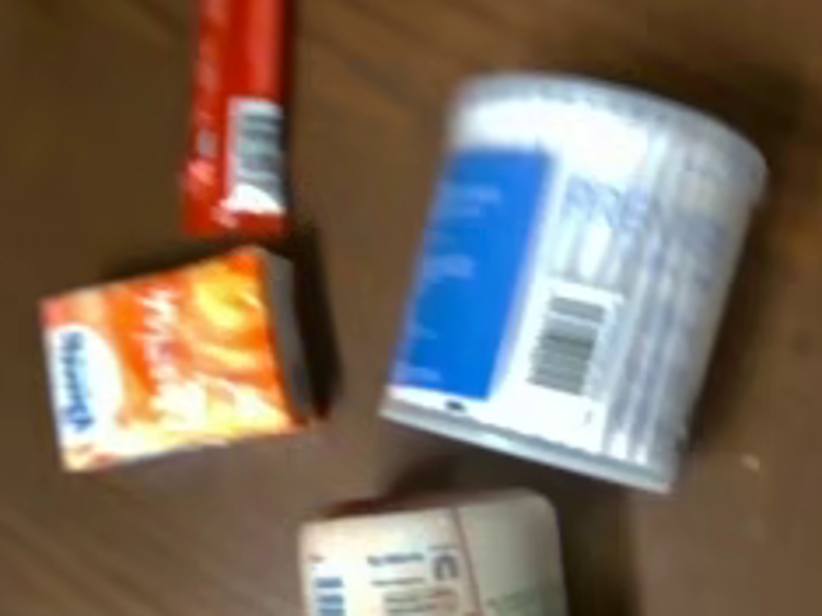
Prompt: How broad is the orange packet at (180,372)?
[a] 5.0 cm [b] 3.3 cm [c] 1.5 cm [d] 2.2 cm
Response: a

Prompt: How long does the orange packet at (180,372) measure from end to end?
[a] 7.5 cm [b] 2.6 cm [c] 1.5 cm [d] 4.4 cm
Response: a

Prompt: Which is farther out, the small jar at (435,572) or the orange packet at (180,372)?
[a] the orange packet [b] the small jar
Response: a

